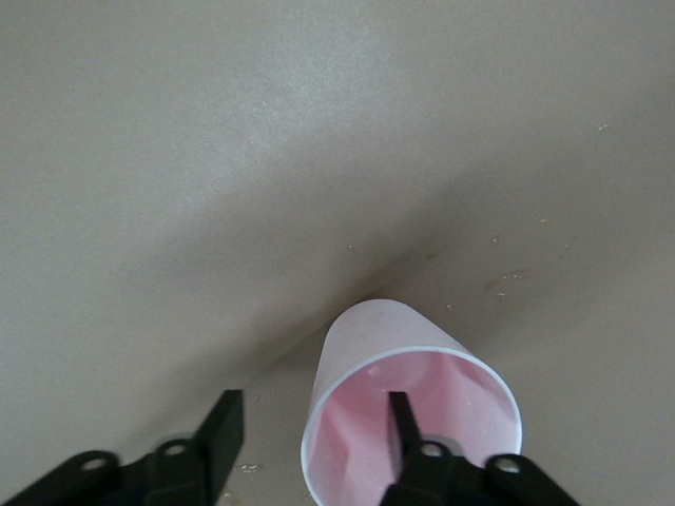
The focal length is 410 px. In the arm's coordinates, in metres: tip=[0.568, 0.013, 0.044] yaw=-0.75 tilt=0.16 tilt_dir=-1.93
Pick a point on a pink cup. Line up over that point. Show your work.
Pink cup: at (383, 348)
Going straight down, the gripper lands at: (315, 412)
Gap right in the picture ≈ 0.025 m
Gap up in the picture ≈ 0.038 m
Picture right, in the arm's axes = (cos(yaw), sin(yaw)) = (cos(-0.75), sin(-0.75)) = (0.732, -0.682)
Picture up, in the arm's axes = (-sin(yaw), cos(yaw)) = (0.682, 0.732)
Move = gap right · picture right + gap up · picture up = 0.025 · (0.732, -0.682) + 0.038 · (0.682, 0.732) = (0.044, 0.011) m
New position = tip + move = (0.568, 0.013) + (0.044, 0.011) = (0.612, 0.024) m
Distance to move = √(0.044² + 0.011²) = 0.045 m
Lined up before the move (within 0.02 m)? 0.045 ≥ 0.02, so no
